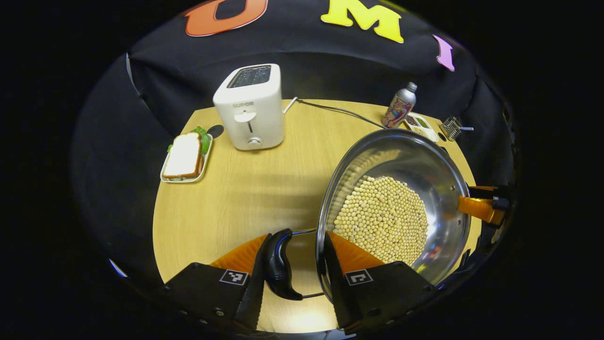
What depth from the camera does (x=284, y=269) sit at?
9.1 centimetres

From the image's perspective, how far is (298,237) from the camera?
0.227 m

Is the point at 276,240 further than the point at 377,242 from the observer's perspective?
No

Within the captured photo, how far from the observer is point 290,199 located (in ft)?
0.869

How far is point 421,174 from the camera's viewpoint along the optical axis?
185 millimetres

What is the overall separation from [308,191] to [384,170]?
14.0 cm

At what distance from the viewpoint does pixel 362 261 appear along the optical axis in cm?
7.6

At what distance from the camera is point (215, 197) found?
0.847 ft

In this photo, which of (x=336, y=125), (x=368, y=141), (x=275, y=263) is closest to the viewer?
(x=275, y=263)

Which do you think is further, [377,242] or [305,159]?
[305,159]

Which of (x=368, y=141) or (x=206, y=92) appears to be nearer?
(x=368, y=141)

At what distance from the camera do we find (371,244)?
0.151 meters

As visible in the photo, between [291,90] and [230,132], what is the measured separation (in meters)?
0.313

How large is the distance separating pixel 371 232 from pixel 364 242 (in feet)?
0.058

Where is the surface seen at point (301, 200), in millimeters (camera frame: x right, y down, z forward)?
(-1, 62, 265)

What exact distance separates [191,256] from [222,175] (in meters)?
0.205

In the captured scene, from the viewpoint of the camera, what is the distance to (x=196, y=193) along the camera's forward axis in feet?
0.846

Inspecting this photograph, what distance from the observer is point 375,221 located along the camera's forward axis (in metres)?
0.165

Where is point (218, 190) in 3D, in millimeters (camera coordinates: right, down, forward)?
(-166, 46, 266)

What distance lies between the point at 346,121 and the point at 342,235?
1.108 ft

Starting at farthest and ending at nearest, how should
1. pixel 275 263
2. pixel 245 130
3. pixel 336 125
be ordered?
pixel 336 125 > pixel 245 130 > pixel 275 263

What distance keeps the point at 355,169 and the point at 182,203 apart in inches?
13.25

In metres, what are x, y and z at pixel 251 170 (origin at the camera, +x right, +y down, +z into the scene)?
(-0.101, 0.000, 0.293)
